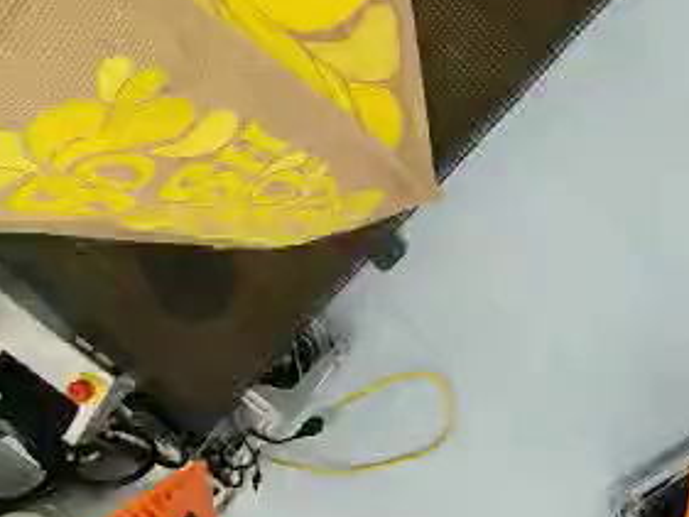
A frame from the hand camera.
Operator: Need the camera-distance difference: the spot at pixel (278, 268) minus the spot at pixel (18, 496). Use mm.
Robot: around -311 millimetres
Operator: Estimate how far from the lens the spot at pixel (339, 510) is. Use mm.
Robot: around 1278 millimetres
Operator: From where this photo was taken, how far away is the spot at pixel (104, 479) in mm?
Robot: around 811 millimetres
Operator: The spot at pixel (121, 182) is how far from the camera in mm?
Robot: around 310 millimetres
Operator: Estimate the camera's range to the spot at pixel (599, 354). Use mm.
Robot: around 1053 millimetres
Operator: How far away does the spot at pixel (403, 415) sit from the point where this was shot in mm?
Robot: around 1192 millimetres
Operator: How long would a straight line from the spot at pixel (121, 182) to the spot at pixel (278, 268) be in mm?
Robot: around 248 millimetres
